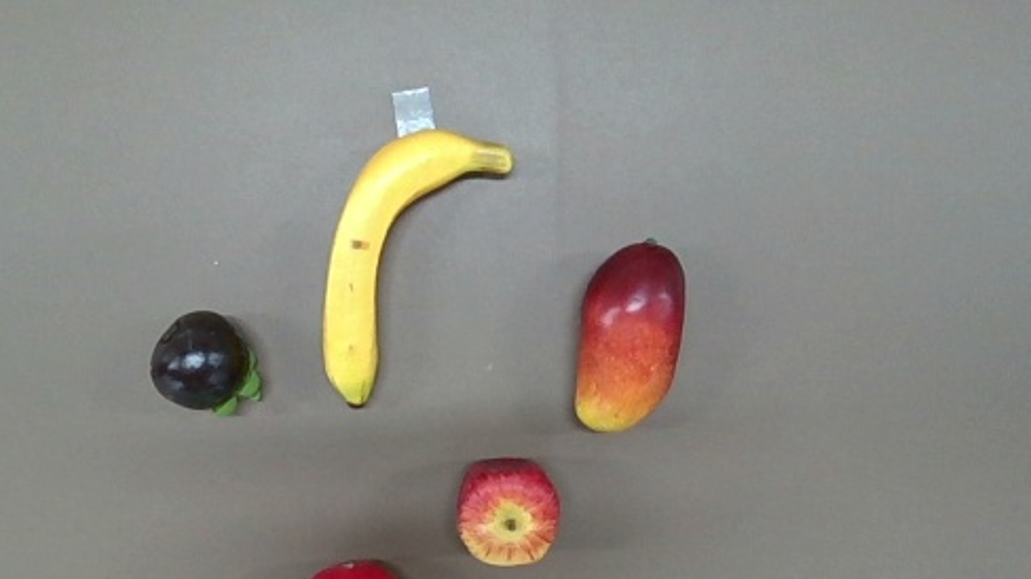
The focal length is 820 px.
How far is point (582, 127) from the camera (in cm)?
52.7
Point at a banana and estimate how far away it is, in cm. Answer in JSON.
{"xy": [425, 159], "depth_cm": 50.5}
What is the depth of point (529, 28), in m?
0.518
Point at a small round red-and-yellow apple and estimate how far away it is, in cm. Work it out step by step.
Location: (510, 501)
Opposite edges: (509, 457), (509, 565)
Size in the image = 565 - 457 = 108 px
Real size ≈ 6.7 cm
Depth = focal length · real size / size in the image = 820 · 6.7 / 108 = 50.9 cm
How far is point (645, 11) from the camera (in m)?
0.515
